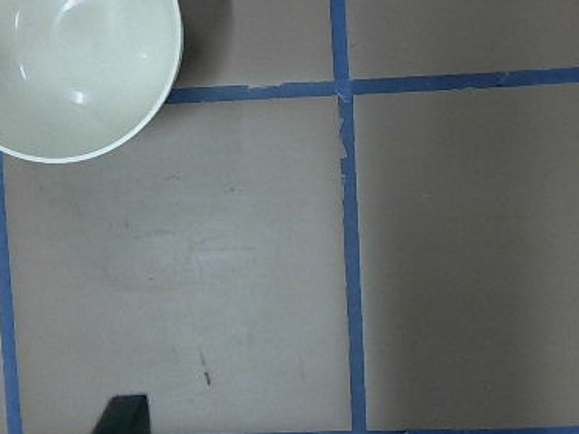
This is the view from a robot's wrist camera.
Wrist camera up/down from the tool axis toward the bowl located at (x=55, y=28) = up
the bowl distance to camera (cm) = 47.6
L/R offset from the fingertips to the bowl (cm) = left: 18.2
